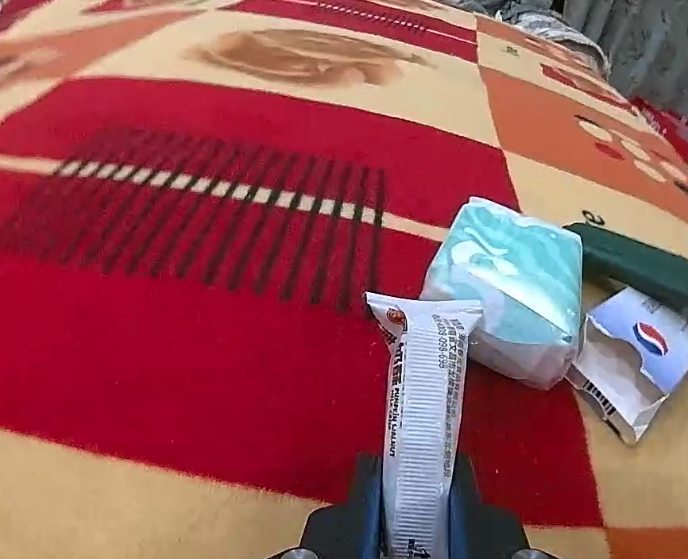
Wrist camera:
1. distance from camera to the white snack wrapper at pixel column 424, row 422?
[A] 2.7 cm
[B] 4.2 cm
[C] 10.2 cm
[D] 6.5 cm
[C]
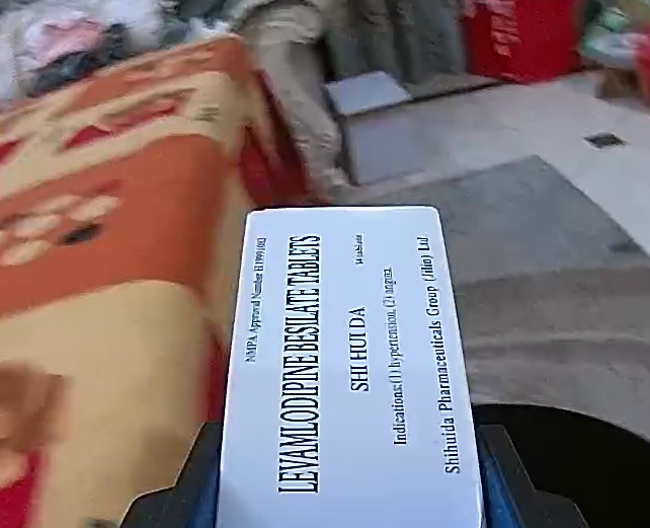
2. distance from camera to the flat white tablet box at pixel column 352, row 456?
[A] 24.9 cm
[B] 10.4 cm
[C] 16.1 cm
[B]
